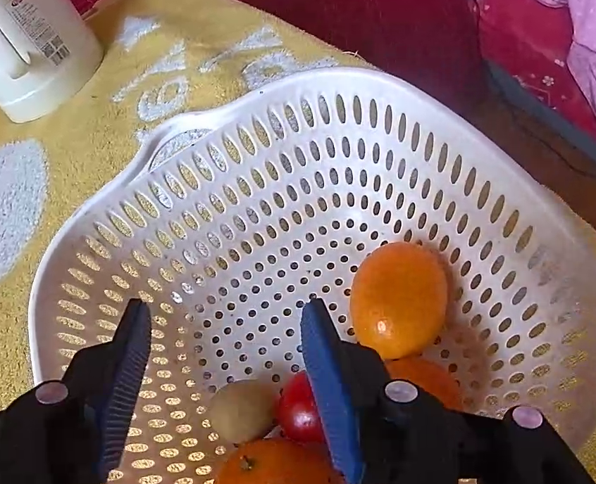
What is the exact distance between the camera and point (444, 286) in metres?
0.151

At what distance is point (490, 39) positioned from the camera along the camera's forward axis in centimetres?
96.6

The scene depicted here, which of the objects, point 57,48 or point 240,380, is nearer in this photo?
point 240,380

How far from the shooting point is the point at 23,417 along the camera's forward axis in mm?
64

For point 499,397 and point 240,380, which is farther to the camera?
point 240,380

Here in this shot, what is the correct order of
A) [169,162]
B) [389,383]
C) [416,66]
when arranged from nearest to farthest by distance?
[389,383] → [169,162] → [416,66]

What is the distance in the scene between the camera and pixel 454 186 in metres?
0.148

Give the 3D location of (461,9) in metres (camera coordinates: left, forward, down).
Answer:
(-0.448, 0.951, -0.579)

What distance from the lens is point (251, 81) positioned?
283mm

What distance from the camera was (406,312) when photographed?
0.147 meters

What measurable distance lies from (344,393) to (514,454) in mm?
38

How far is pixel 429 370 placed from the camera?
136 millimetres

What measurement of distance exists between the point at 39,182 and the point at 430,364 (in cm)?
29.3

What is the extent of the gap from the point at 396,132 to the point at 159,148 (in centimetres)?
9.4

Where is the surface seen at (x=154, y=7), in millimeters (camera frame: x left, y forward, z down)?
(143, 388, -246)

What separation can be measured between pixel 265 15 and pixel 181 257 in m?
0.261

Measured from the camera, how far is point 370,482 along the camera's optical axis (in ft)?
0.230
